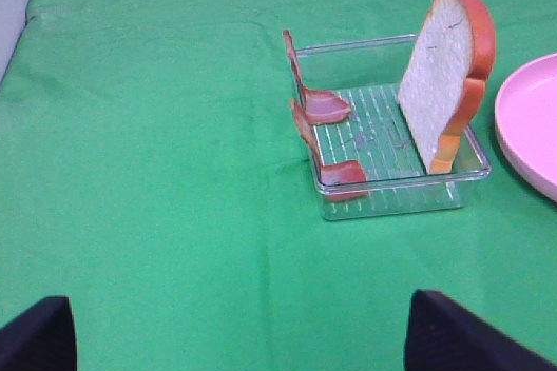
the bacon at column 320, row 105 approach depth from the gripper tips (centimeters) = 42.4
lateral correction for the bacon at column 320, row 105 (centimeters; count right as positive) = 8.9
